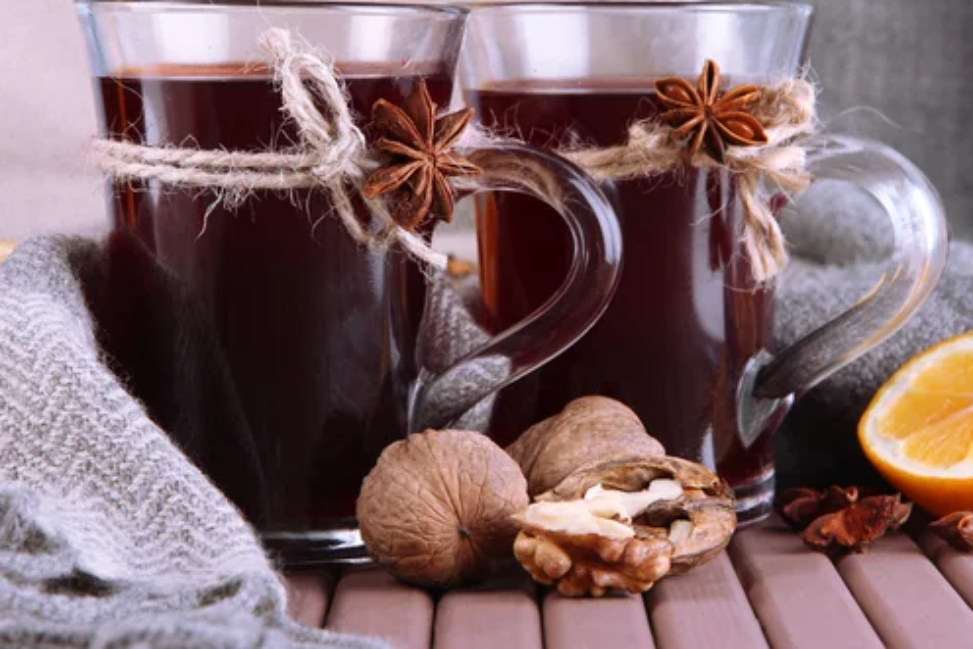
Quick one: depth of the walnut shell at [664, 514] (mm)? Digits only.
537
